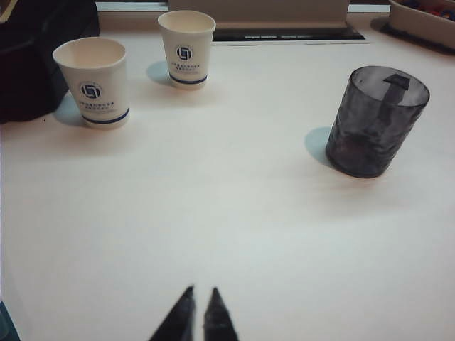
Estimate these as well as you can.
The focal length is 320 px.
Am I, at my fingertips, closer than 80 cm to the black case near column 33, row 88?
Yep.
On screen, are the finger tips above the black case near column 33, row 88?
Nope.
